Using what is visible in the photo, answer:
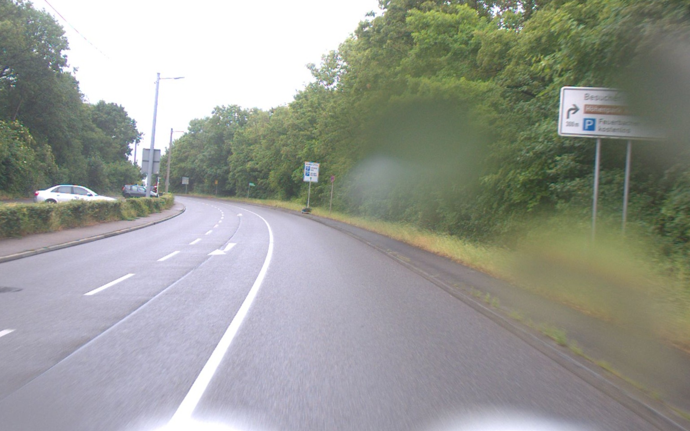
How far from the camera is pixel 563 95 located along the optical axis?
15567mm

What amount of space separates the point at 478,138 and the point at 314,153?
49473 millimetres

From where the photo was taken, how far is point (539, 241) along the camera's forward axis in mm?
18908

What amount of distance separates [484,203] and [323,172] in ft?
169

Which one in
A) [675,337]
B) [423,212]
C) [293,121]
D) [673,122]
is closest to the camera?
[675,337]

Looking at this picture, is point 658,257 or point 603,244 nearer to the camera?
point 658,257

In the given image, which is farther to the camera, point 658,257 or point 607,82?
point 607,82

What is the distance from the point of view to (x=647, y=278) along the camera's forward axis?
39.5 feet

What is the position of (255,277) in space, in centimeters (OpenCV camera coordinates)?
(-172, 114, 1401)

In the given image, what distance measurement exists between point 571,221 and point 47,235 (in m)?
15.3

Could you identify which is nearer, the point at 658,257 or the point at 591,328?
the point at 591,328

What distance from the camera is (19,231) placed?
20869 mm

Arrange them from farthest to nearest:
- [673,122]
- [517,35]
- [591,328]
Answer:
[517,35]
[673,122]
[591,328]

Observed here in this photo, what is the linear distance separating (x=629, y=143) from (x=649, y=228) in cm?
566

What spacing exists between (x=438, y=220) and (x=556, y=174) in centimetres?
1487

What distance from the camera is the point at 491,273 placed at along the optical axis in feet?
48.2

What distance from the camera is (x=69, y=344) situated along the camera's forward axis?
7.50 meters

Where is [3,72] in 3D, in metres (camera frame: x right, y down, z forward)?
(-31.20, -12.48, 66.00)

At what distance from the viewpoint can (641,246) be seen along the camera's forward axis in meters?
14.3

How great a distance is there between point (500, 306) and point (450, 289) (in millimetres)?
2419

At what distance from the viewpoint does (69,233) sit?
24.1 m

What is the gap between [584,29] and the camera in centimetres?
1950

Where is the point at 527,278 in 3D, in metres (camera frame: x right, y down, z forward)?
(3.16, 1.03, 12.56)
